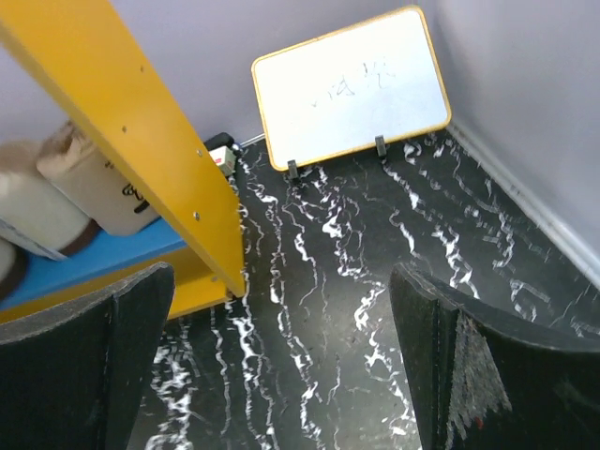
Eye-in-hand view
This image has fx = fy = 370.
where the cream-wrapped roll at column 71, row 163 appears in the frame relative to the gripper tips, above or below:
above
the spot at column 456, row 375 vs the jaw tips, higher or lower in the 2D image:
lower
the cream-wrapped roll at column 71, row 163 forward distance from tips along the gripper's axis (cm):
20.0
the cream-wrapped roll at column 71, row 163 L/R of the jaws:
left
